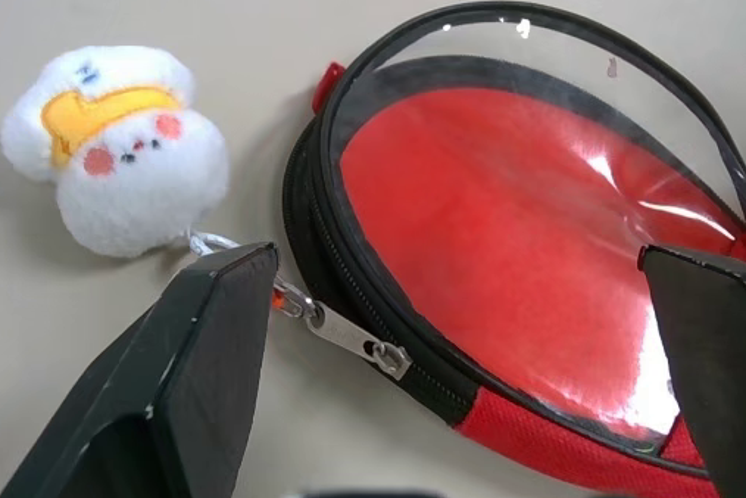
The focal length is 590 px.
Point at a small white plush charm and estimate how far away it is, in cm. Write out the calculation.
Position in the image: (108, 125)
Endpoints: (53, 62), (191, 224)
Apparent size = sqrt((191 - 53)^2 + (224 - 62)^2) = 213 px
Real size: about 6.1 cm
Distance = focal length * real size / apparent size = 590 * 6.1 / 213 = 16.9 cm
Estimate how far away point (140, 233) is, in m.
0.16
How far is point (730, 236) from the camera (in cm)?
21.8
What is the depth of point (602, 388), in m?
0.16
